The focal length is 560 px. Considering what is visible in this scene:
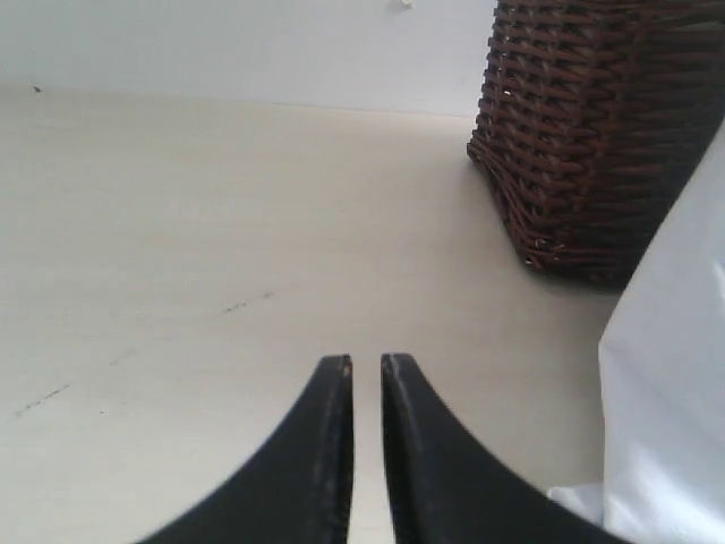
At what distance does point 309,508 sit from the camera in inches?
2.55

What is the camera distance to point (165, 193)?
1.569 feet

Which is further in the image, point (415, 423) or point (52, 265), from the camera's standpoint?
point (52, 265)

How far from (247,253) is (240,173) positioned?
5.03 inches

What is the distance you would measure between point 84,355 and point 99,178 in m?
0.217

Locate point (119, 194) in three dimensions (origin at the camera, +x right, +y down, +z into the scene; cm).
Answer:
(-20.1, -4.4, 46.9)

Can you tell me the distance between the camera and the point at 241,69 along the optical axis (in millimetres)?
657

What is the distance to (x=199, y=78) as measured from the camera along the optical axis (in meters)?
0.660

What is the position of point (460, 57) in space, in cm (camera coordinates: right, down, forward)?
(12.0, -22.7, 67.0)

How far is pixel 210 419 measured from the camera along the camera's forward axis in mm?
292

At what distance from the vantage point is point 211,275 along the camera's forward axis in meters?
0.391

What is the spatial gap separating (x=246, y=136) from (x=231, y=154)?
0.152 feet

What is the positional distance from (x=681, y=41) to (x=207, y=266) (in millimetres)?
326

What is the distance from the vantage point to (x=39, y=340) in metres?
0.326

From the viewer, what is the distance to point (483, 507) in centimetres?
6.4

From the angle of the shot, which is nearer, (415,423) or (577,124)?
(415,423)

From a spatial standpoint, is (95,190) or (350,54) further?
(350,54)

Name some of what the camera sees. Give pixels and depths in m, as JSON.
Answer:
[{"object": "bare table", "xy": [204, 228], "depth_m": 0.440}, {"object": "basket", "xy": [589, 126], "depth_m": 0.349}]
